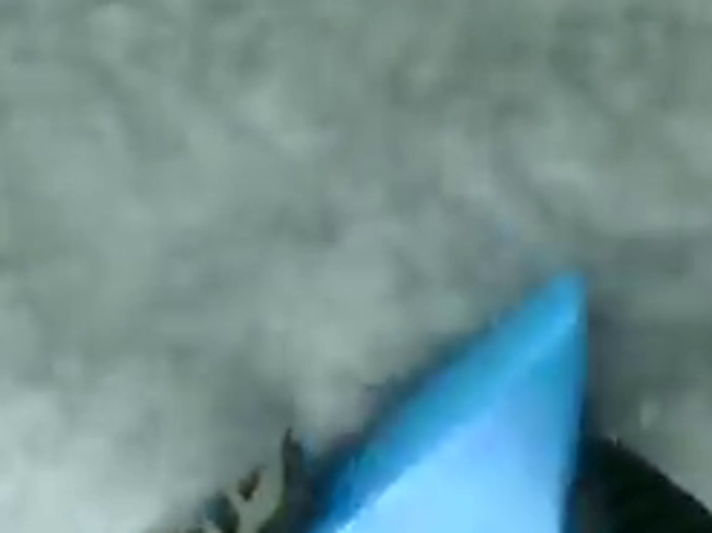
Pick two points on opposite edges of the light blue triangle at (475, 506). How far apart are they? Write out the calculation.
Real size ≈ 2.1 cm
Edges: (327, 495), (563, 513)
Size in the image = √((563 - 327)² + (513 - 495)²) = 237 px
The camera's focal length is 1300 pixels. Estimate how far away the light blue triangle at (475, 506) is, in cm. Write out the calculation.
Distance = focal length · real size / size in the image = 1300 · 2.1 / 237 = 11.5 cm
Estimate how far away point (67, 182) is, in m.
0.11
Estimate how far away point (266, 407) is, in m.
0.12
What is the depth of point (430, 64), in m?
0.10
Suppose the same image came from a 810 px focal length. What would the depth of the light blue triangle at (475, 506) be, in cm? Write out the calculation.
Distance = focal length · real size / size in the image = 810 · 2.1 / 237 = 7.2 cm
